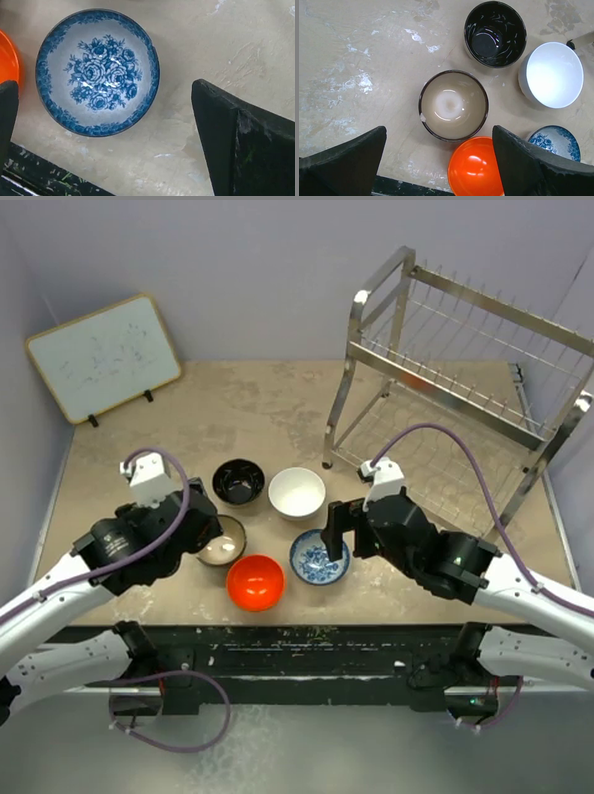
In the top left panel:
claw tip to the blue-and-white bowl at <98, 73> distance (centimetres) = 17
